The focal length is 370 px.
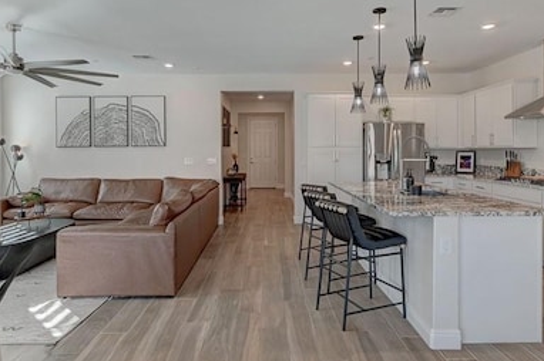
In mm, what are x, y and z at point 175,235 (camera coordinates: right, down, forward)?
(-867, 479, 3357)

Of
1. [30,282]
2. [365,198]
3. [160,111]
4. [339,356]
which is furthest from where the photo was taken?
[160,111]

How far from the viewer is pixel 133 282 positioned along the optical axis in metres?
3.31

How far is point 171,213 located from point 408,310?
227 cm

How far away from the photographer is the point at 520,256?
2.54m

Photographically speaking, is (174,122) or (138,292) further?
(174,122)

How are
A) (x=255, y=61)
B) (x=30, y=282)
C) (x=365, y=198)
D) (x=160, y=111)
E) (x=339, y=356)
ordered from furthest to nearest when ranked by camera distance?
(x=160, y=111), (x=255, y=61), (x=30, y=282), (x=365, y=198), (x=339, y=356)

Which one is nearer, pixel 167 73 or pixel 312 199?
pixel 312 199

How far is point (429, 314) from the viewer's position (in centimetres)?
261

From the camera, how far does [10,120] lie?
660 centimetres

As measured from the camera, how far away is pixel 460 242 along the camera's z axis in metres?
2.53

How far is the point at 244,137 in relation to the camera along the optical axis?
11.2 m

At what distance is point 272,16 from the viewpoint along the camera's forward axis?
11.7ft

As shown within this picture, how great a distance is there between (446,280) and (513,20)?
9.80 feet

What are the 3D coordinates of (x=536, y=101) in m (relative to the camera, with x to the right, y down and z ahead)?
(3.28, -1.00, 4.49)

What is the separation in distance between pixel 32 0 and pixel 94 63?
2.52 meters

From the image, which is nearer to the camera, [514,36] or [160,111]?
[514,36]

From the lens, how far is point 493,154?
5.79 m

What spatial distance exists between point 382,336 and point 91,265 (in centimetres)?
247

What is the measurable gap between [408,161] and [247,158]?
20.9 ft

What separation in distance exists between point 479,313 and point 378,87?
6.72ft

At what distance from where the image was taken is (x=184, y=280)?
3.74 metres

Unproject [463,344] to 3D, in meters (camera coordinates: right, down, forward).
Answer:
(1.30, 1.10, 2.59)
